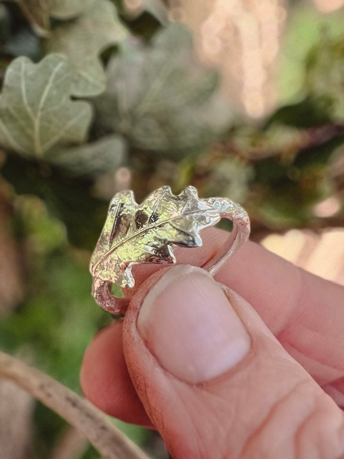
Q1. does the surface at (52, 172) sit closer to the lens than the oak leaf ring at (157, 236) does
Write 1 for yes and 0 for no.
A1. 0

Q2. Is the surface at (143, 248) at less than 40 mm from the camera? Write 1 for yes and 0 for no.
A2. 0

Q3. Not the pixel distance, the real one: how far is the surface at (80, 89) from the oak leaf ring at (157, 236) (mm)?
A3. 32 mm.

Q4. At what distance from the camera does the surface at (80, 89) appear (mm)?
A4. 110 mm.

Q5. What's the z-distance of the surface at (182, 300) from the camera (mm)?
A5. 91 mm.

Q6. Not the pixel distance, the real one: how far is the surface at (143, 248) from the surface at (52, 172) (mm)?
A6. 38 mm.

